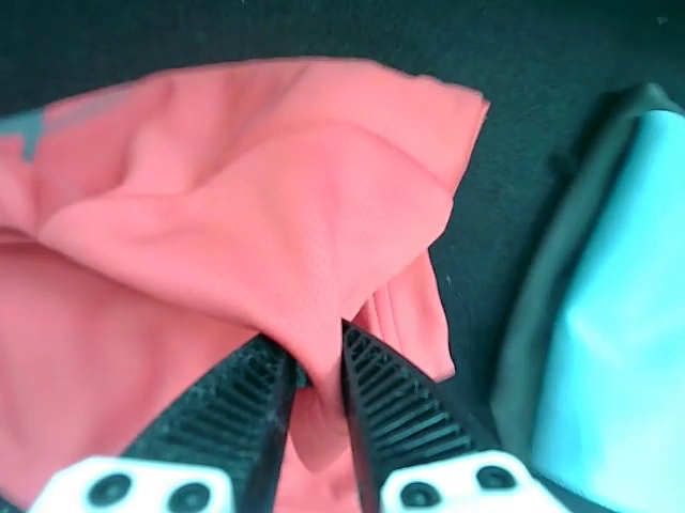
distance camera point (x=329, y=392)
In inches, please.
5 in.
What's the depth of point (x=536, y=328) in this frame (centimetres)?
20 cm.
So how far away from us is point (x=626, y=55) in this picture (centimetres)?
20 cm.
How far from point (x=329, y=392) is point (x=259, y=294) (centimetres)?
3 cm.
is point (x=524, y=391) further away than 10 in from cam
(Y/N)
N.
